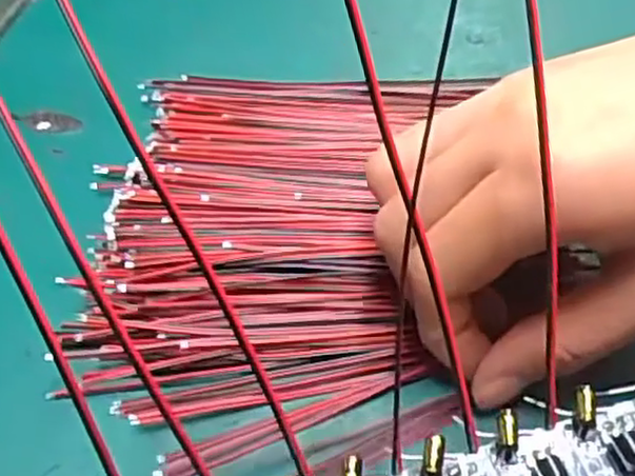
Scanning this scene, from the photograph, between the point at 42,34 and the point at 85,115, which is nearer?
the point at 85,115

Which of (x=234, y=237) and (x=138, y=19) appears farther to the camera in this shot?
(x=138, y=19)

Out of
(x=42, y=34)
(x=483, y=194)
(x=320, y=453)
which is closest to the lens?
(x=483, y=194)

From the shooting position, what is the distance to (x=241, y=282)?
21.6cm

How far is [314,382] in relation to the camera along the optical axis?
204 mm

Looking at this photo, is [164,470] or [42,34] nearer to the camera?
[164,470]

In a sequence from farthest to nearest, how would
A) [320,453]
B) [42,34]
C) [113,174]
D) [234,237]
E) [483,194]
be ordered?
[42,34] > [113,174] > [234,237] > [320,453] > [483,194]

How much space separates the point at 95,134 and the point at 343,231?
10.1 centimetres

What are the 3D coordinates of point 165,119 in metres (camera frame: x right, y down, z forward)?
(-0.052, -0.040, 0.261)

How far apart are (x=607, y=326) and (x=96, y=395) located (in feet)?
0.435

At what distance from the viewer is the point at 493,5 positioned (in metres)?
0.325

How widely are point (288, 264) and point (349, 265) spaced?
18mm

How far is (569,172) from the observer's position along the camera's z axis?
0.513ft

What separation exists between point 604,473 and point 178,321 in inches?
4.72

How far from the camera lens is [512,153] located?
169mm

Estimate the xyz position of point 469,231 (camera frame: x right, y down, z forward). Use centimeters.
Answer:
(3.5, -0.2, 17.0)

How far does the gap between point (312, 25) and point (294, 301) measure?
0.141 metres

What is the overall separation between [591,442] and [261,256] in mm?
110

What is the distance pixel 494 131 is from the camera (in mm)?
173

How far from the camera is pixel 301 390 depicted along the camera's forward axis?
203mm

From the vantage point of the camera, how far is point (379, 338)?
8.27 inches

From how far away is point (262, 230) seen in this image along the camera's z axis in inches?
8.80

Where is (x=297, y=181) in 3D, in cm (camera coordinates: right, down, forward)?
(-0.6, -1.8, 23.5)
